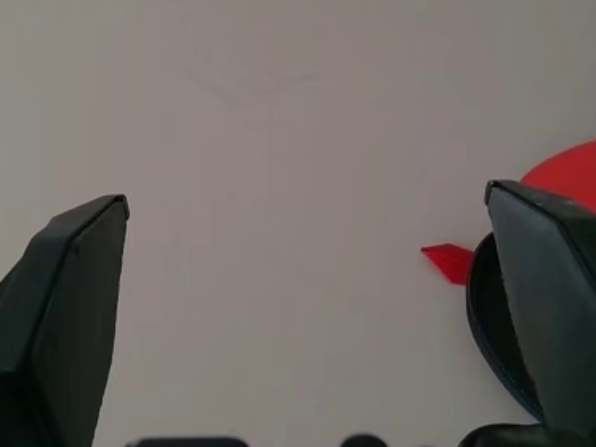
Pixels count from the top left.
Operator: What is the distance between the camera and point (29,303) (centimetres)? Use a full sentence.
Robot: In camera coordinates, point (29,303) has a depth of 8.4 cm.
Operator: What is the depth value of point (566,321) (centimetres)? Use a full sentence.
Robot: Point (566,321) is at a depth of 9.3 cm.
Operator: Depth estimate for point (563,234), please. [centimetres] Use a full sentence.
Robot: The distance from the camera to point (563,234) is 9.5 cm.
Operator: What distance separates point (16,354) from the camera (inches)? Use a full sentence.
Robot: The z-distance from the camera to point (16,354) is 3.0 in.
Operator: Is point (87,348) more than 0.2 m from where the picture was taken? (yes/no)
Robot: No.
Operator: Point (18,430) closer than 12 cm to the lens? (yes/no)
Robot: Yes.
